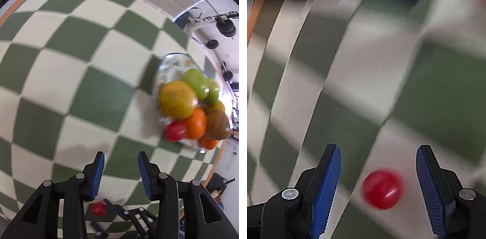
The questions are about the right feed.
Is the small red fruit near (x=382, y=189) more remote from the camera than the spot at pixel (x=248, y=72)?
No

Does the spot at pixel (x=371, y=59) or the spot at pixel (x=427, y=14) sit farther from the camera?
The spot at pixel (x=371, y=59)

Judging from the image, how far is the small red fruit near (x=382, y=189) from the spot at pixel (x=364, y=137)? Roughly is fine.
Around 2 inches

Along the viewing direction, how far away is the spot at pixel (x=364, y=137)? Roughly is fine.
Around 7 inches

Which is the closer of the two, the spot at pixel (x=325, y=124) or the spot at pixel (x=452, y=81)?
The spot at pixel (x=452, y=81)

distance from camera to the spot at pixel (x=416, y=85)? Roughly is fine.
Around 6 inches

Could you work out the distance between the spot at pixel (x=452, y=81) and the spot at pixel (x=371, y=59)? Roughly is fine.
Around 3 inches

